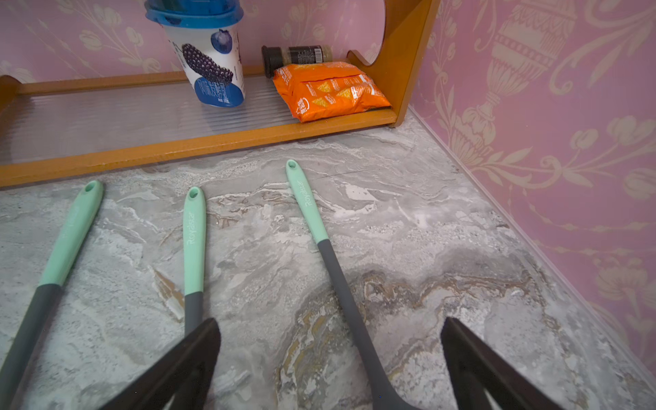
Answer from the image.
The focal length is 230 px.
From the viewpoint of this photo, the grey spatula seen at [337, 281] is 18.8cm away.
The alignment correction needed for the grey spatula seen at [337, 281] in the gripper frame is 0.6cm right and 5.1cm down.
